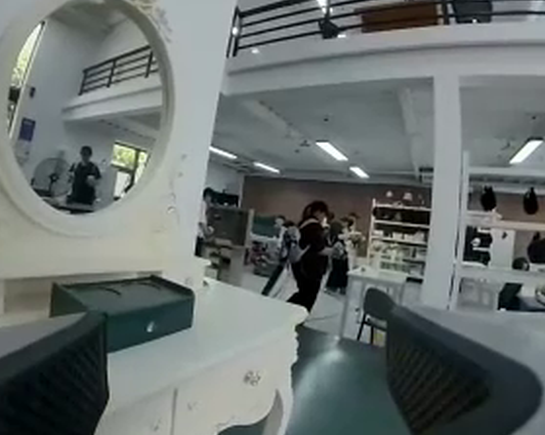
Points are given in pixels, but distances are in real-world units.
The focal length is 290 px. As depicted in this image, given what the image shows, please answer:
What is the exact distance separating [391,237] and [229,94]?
5187 millimetres

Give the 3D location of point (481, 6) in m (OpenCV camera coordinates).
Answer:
(2.490, -2.329, 2.484)

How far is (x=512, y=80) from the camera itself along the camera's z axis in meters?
2.007

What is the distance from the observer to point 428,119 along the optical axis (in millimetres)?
3847

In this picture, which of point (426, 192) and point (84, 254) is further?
point (426, 192)

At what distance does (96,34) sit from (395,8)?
3.284 meters

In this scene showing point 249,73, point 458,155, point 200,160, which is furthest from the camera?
point 249,73

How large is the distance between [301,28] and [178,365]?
155.30 inches

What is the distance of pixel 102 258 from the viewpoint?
0.678m

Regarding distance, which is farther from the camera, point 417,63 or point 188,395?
point 417,63

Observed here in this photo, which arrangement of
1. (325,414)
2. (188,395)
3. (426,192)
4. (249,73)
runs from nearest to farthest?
(188,395)
(325,414)
(249,73)
(426,192)

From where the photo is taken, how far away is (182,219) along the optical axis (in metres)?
0.946

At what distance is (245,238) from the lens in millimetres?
4781

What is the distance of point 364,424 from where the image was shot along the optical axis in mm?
1504

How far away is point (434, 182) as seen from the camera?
2.288 m

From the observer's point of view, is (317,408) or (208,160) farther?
(317,408)

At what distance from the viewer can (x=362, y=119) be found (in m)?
4.404

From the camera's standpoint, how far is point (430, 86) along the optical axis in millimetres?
2450

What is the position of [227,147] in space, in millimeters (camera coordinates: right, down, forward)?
(-907, -1415, 5757)

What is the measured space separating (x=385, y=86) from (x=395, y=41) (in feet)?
1.472

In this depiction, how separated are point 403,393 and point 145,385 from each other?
41.8 cm

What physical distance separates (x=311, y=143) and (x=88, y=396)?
18.400 ft

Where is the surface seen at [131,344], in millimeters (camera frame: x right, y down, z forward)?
(-236, 225, 465)
